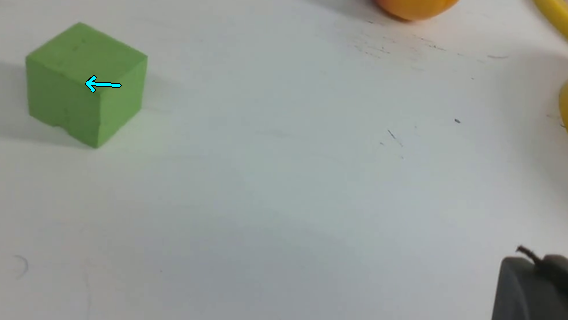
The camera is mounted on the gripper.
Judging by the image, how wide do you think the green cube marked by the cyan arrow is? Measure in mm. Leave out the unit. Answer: 51
